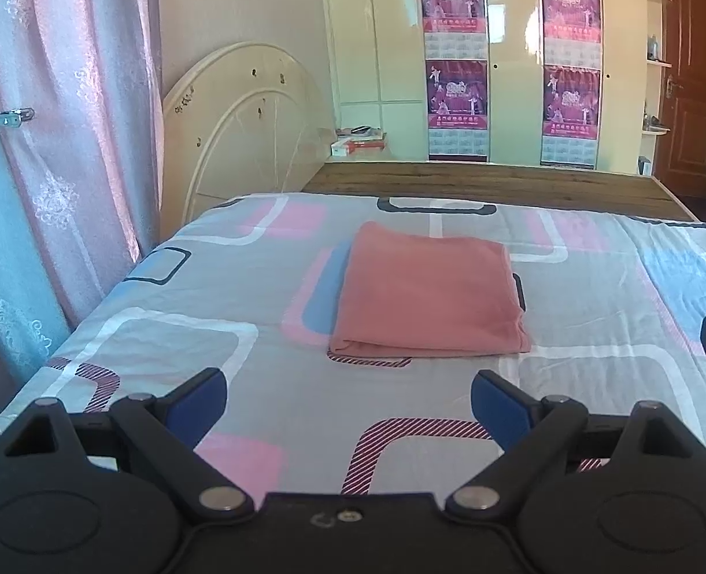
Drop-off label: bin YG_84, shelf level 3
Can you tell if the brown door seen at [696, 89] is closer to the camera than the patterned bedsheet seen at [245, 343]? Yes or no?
No.

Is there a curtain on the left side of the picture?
Yes, there is.

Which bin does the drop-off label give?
The label gives bin YG_84.

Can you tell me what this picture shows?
A black gripper reaches over a bed with a patterned sheet and a folded pink cloth on it, with curtains to the left and cream cabinets bearing pink posters behind.

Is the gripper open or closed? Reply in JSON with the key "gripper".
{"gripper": "open"}

